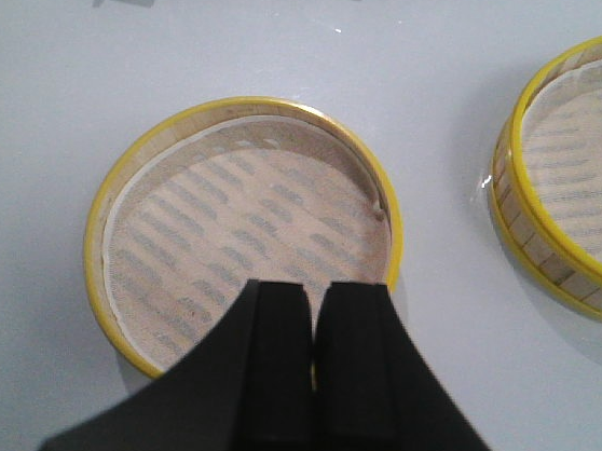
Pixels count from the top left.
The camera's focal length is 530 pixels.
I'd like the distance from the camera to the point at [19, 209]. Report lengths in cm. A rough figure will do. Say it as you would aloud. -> Forty-six centimetres.
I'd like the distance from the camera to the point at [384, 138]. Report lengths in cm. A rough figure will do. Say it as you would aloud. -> Forty-six centimetres.
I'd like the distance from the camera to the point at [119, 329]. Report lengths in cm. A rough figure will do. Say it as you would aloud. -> Thirty-six centimetres.
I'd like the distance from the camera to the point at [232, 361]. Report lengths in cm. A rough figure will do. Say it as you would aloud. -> Eight centimetres.
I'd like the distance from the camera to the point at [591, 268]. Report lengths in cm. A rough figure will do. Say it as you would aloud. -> Thirty-three centimetres.
